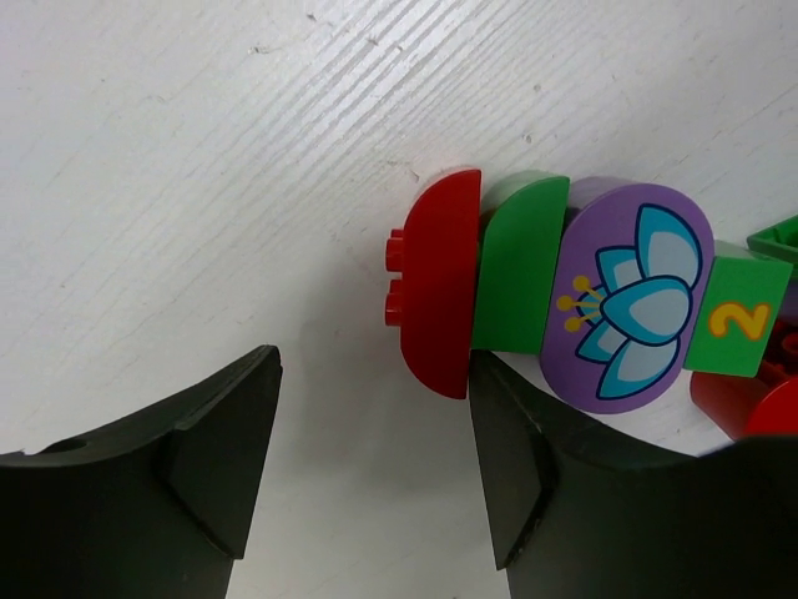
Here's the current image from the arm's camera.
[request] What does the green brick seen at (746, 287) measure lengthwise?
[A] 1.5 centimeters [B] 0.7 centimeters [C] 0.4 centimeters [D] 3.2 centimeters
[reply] [D]
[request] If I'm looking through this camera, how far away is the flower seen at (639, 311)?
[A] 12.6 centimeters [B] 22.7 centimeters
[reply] [A]
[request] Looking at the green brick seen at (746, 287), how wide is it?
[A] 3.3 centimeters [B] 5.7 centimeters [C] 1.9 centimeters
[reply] [C]
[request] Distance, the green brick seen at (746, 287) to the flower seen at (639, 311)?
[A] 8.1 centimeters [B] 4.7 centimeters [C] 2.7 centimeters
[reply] [C]
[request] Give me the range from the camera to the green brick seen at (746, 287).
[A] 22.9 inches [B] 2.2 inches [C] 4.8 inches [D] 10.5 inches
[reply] [C]
